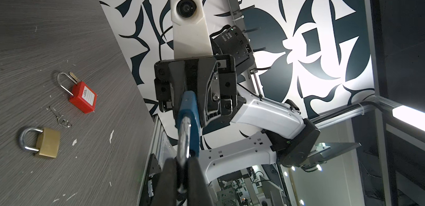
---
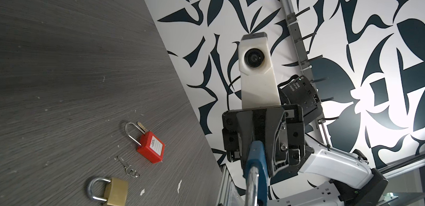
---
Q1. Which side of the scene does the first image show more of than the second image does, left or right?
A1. right

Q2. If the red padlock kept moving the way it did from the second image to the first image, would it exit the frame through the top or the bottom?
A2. the top

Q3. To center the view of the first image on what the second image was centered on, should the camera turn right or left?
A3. left

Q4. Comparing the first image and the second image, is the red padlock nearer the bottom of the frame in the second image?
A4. yes

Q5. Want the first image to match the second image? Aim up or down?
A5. up

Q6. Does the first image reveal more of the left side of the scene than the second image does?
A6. no

